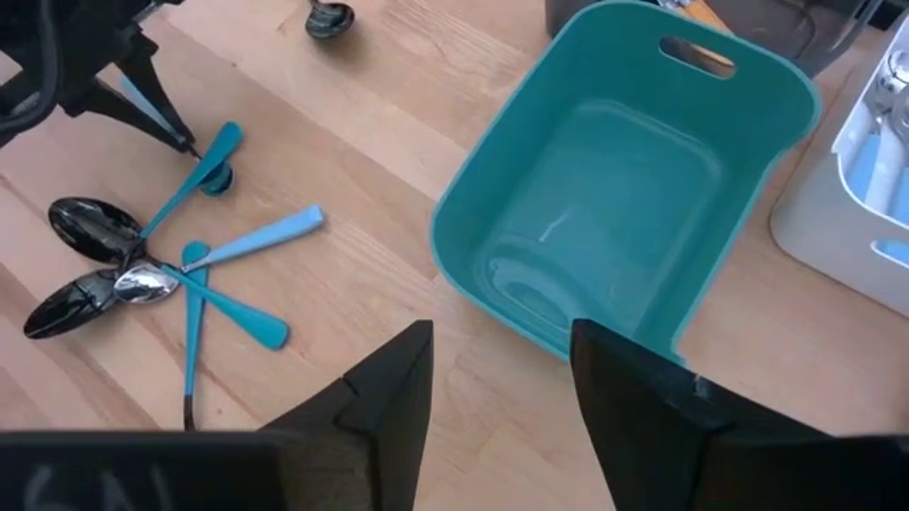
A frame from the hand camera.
Which side of the gripper, left or right, faces toward the light-blue utensil handle located at (304, 220) in the camera image? Left
To put the light-blue utensil handle located at (304, 220) at the image centre by sliding the object itself, should it move left or right? Right
